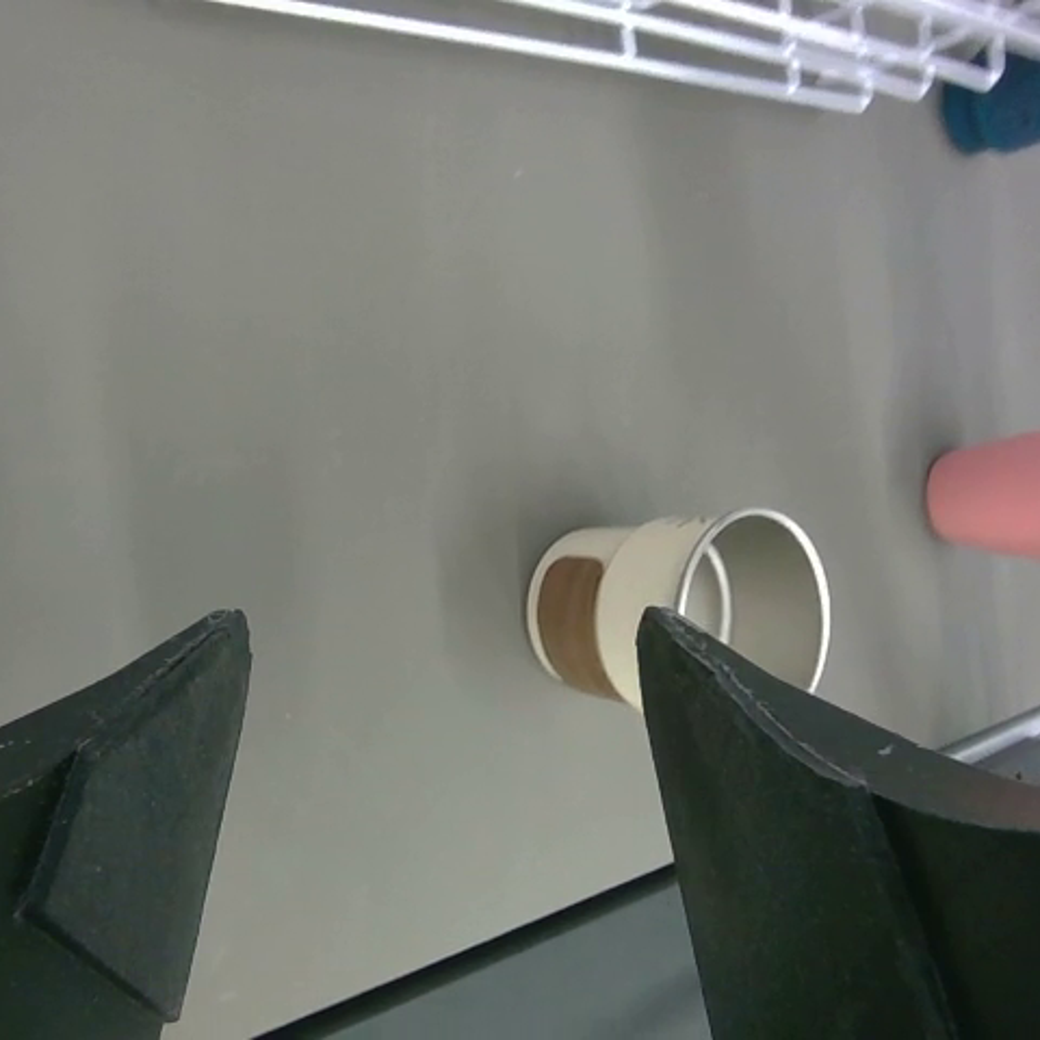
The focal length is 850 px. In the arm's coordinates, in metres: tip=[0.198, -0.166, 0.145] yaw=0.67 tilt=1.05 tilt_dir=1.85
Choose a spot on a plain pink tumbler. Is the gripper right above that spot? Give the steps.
Plain pink tumbler: pixel (1034, 492)
Going straight down, the gripper lands at: (206, 606)
Error right in the image ~ 0.409 m
Error up in the image ~ 0.050 m
Image right, in the arm's axes = (cos(yaw), sin(yaw)) = (cos(0.67), sin(0.67)) = (0.784, 0.621)
Image up, in the arm's axes = (-sin(yaw), cos(yaw)) = (-0.621, 0.784)
Move = error right * image right + error up * image up = 0.409 * (0.784, 0.621) + 0.050 * (-0.621, 0.784) = (0.290, 0.293) m
Goal = tip + move = (0.198, -0.166) + (0.290, 0.293) = (0.488, 0.127) m
Distance to move = sqrt(0.290**2 + 0.293**2) = 0.412 m
Lined up (within 0.02 m)? 0.412 >= 0.02, so no
